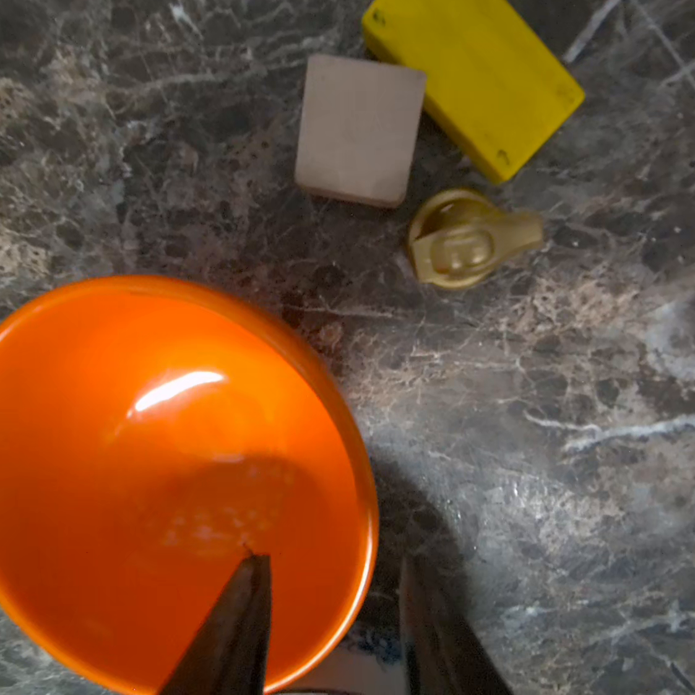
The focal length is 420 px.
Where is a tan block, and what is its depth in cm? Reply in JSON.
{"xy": [358, 132], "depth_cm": 10.7}
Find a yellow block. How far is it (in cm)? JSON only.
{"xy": [474, 60], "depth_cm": 11.4}
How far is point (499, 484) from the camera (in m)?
0.156
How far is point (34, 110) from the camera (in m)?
0.144
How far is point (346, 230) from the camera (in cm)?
14.2
